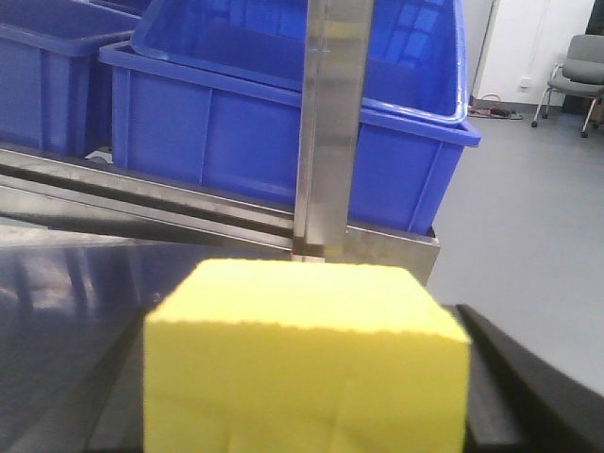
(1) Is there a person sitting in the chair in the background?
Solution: No, nobody.
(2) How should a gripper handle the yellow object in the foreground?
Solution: Grip it gently on opposite sides and lift it slowly so that it doesn't slip or get squashed.
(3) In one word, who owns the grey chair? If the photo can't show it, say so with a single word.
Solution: Unknown
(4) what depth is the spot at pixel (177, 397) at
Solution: Approx. 7.5 cm.
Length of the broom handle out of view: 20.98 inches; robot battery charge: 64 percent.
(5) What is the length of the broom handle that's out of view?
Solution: The broom handle is 20.98 inches long.
